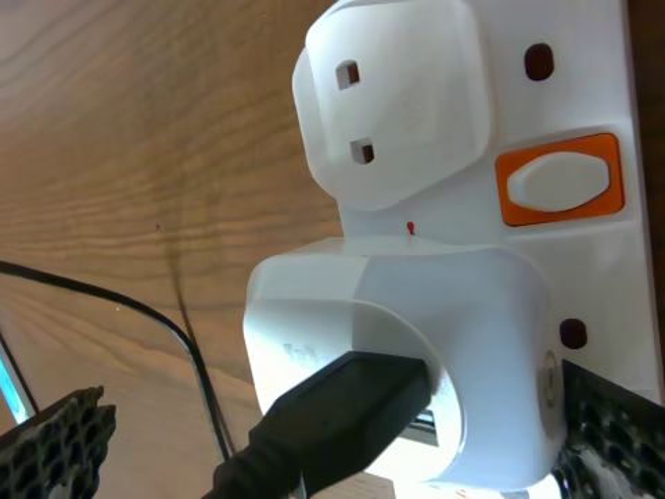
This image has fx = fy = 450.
Need to know if the surface at (43, 88) is further from the camera than the surface at (525, 269). Write 1 for yes and 0 for no. 1
What distance is the surface at (216, 291) from the camera at? (in m) 0.208 m.
Camera-to-surface at (121, 230) range? (in m) 0.248 m.
Which of the two, the surface at (488, 395) or the surface at (164, 361), is further from the camera? The surface at (164, 361).
How far into the scene is the surface at (123, 308), counting from the camera? (in m) 0.269 m.
How far is the surface at (121, 230) away from the surface at (123, 308)? (in m) 0.052 m.
